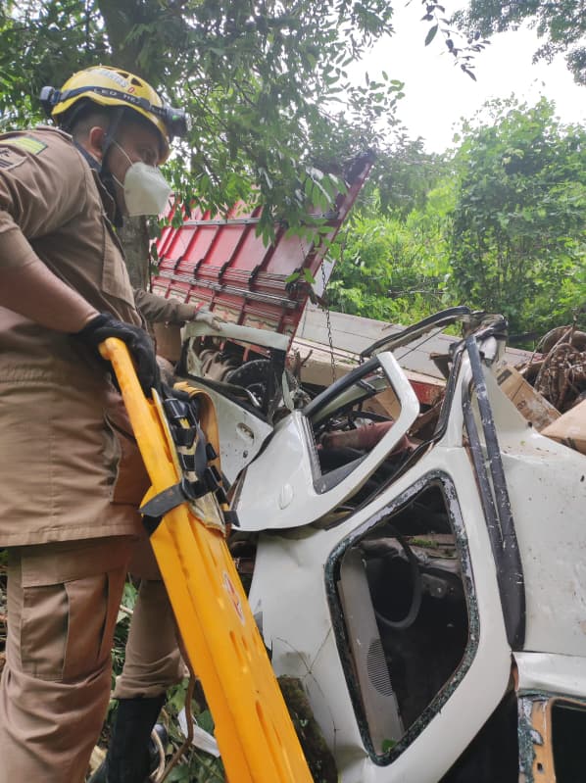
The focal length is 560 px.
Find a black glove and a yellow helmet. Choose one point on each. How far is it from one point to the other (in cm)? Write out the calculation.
Black glove: at (131, 342), depth ≈ 97.9 cm
Yellow helmet: at (115, 95), depth ≈ 117.0 cm
Gap across the image ≈ 54.3 cm
Depth gap = 117.0 - 97.9 = 19.1 cm
Distance = √(gap across the image² + depth gap²) = √(54.3² + 19.1²) = 57.6 cm
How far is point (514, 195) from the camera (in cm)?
476.6
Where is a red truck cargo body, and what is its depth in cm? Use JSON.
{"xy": [248, 262], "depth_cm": 353.4}
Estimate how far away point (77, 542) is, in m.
0.92
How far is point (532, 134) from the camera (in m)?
4.88
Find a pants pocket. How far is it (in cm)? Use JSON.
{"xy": [69, 610], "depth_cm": 88.2}
